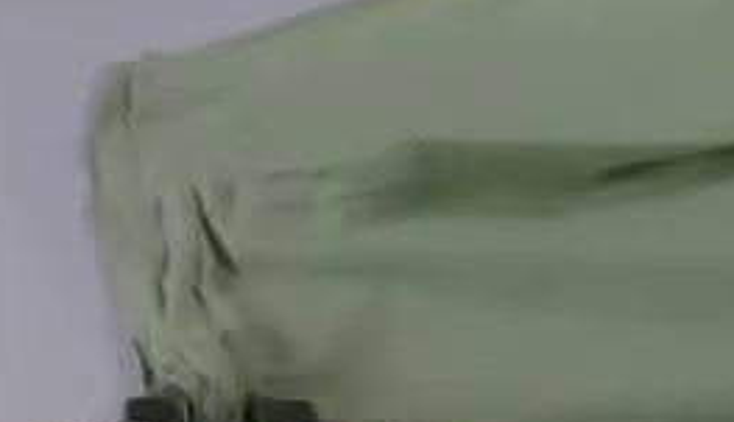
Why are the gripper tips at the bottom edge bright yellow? They aren't yellow; the gripper tips at the bottom edge are dark, almost black.
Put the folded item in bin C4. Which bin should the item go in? Bin C4
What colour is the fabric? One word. Green
Compared with the point at column 618, row 317, is the point at column 101, row 160 farther from the camera? (yes/no) Yes
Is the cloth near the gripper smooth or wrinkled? Wrinkled and bunched up
